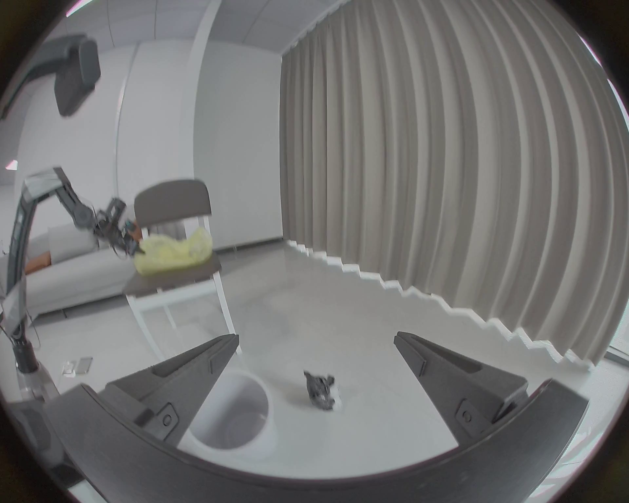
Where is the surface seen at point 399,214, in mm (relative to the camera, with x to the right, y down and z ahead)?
(591, -260, 1076)

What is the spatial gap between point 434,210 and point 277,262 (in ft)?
4.79

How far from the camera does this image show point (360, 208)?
1.38 m

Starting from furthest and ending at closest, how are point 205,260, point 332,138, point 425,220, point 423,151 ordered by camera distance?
point 332,138
point 425,220
point 423,151
point 205,260

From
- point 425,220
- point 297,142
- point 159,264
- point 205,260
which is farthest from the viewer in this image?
point 297,142

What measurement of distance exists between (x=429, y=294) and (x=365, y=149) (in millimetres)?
1163

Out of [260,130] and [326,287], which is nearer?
[326,287]

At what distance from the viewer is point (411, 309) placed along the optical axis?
0.94 m

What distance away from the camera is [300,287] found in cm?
127.6

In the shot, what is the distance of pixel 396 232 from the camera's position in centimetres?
112.0

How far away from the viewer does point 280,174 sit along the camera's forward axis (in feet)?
7.27

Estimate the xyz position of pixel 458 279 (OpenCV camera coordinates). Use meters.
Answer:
(0.861, 0.163, 0.814)

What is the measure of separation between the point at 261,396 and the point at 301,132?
7.315 feet

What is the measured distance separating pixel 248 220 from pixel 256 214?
141mm

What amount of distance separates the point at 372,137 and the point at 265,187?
4.990 ft

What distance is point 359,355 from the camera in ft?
2.21

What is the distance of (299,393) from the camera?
51.7cm

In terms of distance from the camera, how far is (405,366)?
1.923 ft

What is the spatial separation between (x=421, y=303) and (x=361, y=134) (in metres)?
1.32

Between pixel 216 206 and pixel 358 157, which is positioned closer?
pixel 358 157

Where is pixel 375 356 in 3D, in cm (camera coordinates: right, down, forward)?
(27.7, 46.8, 65.7)

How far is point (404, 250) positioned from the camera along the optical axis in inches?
42.69

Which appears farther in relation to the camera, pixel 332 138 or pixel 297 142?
pixel 297 142
